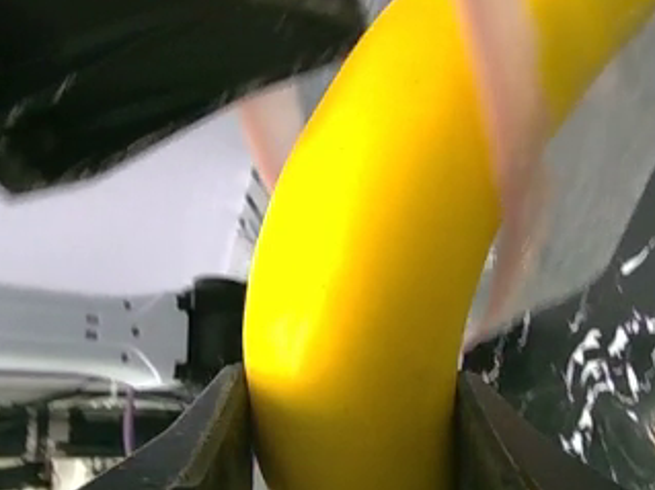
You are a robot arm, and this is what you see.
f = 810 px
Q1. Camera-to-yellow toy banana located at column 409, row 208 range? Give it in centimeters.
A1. 11.7 centimetres.

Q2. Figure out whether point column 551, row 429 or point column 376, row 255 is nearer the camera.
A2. Point column 376, row 255.

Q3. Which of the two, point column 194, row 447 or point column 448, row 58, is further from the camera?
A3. Point column 448, row 58.

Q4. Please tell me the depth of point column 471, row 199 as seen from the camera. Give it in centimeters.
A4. 12.0 centimetres.

